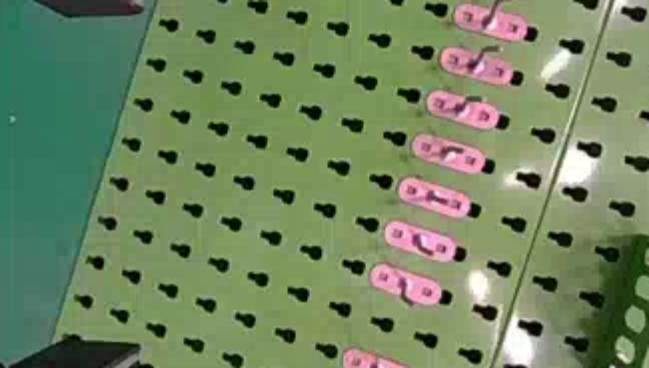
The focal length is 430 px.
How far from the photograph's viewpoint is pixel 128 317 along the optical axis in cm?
57.1

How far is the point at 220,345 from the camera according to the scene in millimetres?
543

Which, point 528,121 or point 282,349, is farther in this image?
point 282,349

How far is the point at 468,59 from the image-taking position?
488 millimetres

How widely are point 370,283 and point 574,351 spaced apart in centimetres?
23.8

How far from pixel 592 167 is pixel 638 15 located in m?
0.185

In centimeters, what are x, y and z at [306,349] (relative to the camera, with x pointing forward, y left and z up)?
(52.2, 2.1, -19.8)

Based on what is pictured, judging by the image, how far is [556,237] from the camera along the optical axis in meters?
0.482

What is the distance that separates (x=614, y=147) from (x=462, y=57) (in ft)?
0.646

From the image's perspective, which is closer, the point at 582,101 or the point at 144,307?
the point at 582,101

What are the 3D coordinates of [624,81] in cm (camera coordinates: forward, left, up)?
(45.5, -33.5, 11.5)

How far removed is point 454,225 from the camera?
19.24 inches

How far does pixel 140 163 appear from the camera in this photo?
56.5 centimetres

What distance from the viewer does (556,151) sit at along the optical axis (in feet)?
1.533

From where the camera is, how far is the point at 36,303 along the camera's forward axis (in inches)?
21.27

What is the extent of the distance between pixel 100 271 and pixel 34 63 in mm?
270

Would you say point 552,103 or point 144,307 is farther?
point 144,307

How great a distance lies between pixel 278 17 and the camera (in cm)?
53.2

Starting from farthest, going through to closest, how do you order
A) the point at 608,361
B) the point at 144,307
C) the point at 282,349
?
the point at 144,307, the point at 282,349, the point at 608,361

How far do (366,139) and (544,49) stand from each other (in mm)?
227

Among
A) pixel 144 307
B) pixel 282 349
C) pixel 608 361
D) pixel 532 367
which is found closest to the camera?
pixel 608 361

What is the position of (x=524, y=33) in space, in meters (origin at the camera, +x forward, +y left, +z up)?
(0.475, -0.229, 0.173)

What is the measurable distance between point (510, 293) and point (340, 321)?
0.651 ft
